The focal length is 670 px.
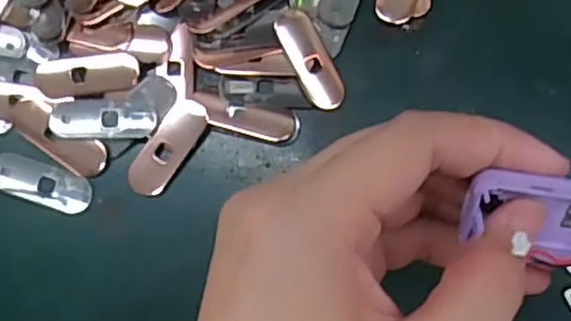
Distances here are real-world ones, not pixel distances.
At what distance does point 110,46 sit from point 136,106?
32mm

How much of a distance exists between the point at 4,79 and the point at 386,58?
186 millimetres

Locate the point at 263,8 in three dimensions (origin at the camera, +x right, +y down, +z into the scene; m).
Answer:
(-0.010, -0.073, 0.328)

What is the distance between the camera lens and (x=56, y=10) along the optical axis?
1.103 ft

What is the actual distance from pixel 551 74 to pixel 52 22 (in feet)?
0.804

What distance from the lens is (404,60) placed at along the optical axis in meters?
0.329

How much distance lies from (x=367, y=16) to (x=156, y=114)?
0.113m

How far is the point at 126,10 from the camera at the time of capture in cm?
33.2

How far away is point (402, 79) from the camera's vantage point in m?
0.329

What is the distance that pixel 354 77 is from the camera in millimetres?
330

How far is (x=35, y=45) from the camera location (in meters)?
0.339

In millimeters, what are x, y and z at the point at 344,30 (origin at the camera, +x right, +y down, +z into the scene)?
(29, -64, 332)

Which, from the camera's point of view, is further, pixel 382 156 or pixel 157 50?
pixel 157 50

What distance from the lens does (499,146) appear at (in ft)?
0.535

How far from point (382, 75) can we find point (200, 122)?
0.300ft

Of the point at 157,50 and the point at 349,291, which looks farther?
the point at 157,50

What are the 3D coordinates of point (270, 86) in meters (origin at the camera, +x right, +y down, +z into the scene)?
(-0.007, -0.036, 0.331)

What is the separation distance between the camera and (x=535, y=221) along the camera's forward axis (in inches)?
6.81

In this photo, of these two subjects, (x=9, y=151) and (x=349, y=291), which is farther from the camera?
(x=9, y=151)

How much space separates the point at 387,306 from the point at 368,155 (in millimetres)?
36

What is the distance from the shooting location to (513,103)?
1.051ft
